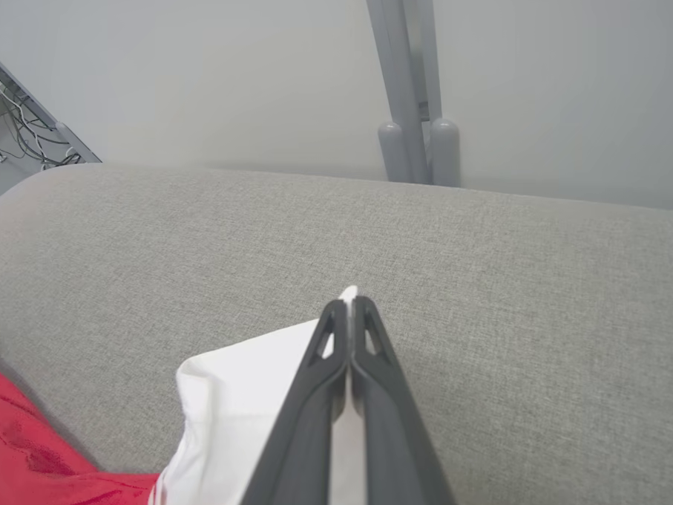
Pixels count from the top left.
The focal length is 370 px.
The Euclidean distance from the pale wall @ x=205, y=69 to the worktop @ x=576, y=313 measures 60.0cm.
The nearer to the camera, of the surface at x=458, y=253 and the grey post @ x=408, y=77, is the surface at x=458, y=253.
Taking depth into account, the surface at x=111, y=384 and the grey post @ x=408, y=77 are 43.4cm apart.
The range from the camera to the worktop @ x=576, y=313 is 18.0cm.
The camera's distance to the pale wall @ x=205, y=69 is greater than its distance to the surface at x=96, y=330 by 31.5cm.
